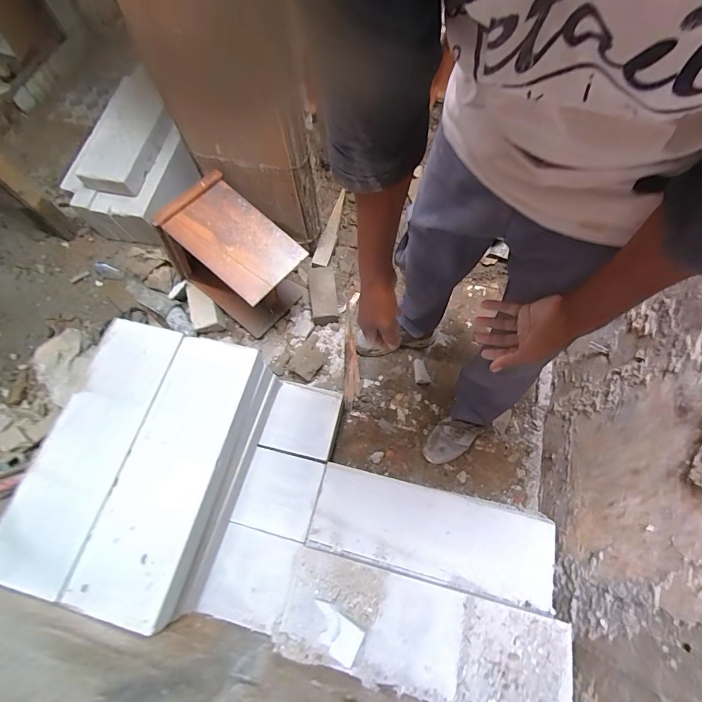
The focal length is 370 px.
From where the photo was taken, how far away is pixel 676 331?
0.68 metres

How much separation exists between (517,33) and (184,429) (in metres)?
0.87

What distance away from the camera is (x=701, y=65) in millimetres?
195

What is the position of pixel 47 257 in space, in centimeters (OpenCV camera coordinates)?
(-121.7, -37.7, 148.2)

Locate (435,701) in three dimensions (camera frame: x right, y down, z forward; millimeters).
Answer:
(163, 677, 713)

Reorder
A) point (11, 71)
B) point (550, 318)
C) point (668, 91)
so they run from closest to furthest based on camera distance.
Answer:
point (668, 91)
point (550, 318)
point (11, 71)

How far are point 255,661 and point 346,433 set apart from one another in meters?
0.59

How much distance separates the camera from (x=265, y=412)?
1027 millimetres

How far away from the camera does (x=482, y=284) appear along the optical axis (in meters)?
1.37

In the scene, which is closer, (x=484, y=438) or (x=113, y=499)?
(x=113, y=499)

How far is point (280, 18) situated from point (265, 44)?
0.193 ft

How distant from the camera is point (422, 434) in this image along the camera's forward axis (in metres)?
1.15

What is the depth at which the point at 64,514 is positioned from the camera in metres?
0.76

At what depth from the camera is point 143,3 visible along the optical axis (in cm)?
72.3

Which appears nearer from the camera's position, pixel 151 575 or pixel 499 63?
pixel 499 63

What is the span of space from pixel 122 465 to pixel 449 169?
2.862 ft

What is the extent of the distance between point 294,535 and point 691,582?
0.76 m

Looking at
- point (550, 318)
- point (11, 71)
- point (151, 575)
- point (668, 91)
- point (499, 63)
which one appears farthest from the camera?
point (11, 71)

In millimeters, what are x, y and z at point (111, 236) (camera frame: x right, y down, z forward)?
(-957, -456, 1474)

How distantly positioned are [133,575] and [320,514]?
16.23 inches

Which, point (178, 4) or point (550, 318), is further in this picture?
point (178, 4)

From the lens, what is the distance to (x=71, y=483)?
782 millimetres

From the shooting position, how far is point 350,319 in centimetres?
127.0
